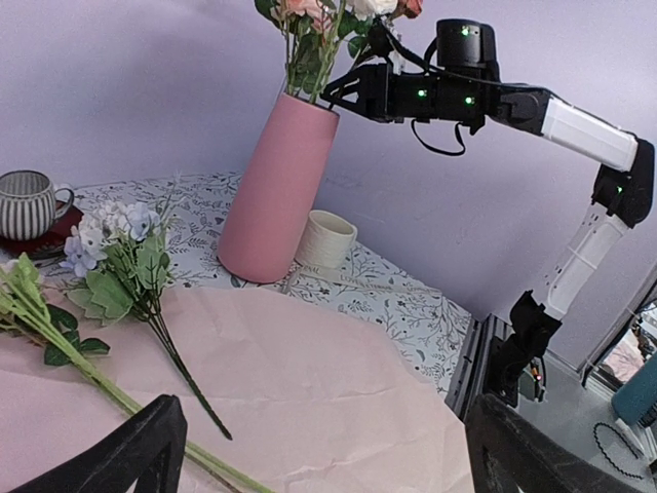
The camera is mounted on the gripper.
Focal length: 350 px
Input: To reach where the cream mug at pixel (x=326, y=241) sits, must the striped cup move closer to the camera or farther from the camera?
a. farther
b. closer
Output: a
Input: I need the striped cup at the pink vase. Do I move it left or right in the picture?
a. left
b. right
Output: b
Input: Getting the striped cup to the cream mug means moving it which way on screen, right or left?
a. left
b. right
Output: b
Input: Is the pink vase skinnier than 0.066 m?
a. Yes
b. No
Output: b
